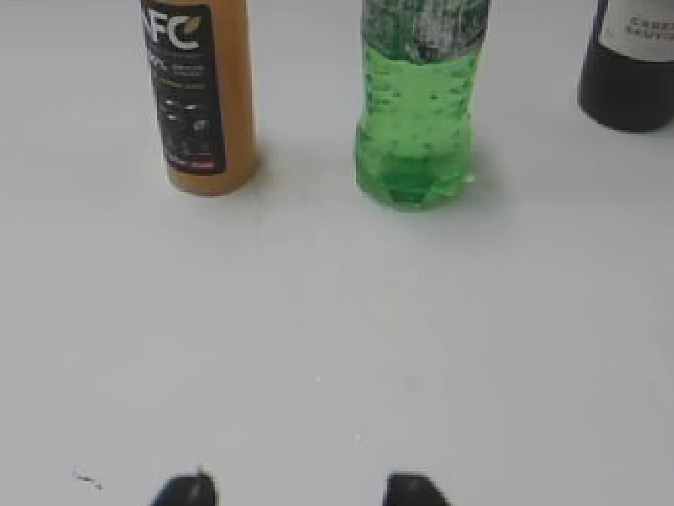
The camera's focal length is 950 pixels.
The camera sees point (392, 47) at a depth of 46.1 cm.
In this image, point (489, 33) is behind point (301, 439) by roughly 24.8 cm.
Looking through the camera, point (190, 210) is about 52.9 cm away.
